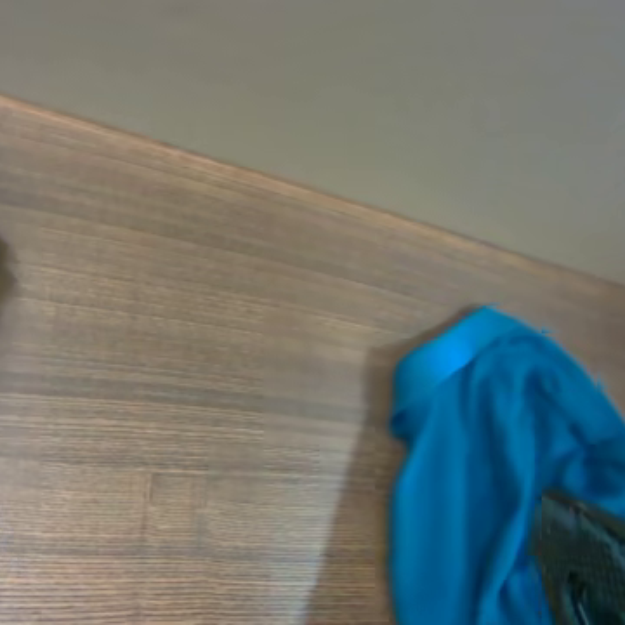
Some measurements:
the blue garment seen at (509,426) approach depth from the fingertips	11.4 inches
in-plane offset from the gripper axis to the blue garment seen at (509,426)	7.6 inches to the right and 8.0 inches down
